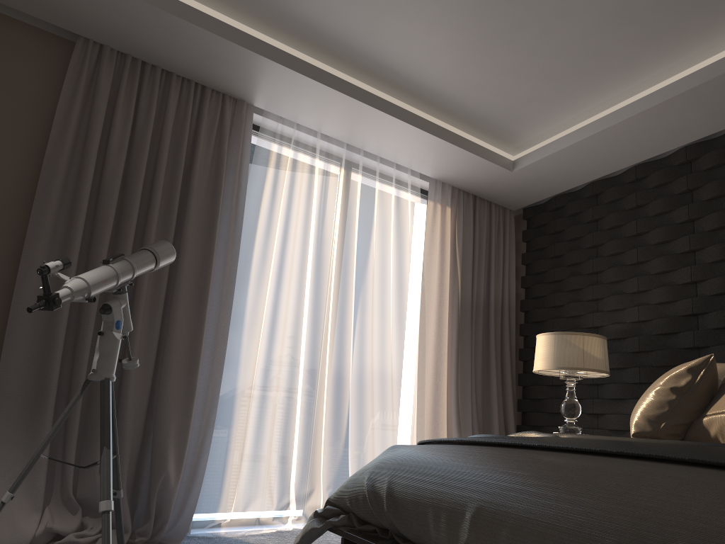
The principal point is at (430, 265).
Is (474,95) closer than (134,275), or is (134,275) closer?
(134,275)

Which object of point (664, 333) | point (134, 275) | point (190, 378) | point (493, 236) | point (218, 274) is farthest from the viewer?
point (493, 236)

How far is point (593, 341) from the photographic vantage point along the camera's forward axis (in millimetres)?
3694

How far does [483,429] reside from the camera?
15.6ft

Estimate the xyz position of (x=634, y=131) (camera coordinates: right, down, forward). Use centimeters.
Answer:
(127, -84, 388)

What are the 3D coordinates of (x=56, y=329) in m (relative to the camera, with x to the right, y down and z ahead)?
(-1.76, 0.30, 2.93)

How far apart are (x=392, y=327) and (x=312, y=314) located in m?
0.66

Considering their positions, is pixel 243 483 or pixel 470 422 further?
pixel 470 422

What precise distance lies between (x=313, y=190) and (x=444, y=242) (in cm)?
118

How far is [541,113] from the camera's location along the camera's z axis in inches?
162

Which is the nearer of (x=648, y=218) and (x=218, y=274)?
(x=218, y=274)

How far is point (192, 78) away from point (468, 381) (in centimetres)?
277

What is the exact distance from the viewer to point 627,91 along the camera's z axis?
3.77 m

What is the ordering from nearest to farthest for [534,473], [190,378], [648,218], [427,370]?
[534,473] → [190,378] → [648,218] → [427,370]

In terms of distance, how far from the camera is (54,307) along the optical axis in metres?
2.24

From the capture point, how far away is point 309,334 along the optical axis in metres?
3.99

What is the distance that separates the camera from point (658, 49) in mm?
3349

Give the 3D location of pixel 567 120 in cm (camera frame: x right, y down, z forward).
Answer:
(91, -97, 417)

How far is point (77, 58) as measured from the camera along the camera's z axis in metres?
3.25

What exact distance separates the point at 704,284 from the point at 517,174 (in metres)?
1.56

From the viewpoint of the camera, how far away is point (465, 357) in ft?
15.5

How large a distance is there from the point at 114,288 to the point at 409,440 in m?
2.41

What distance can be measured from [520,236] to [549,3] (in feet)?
8.50
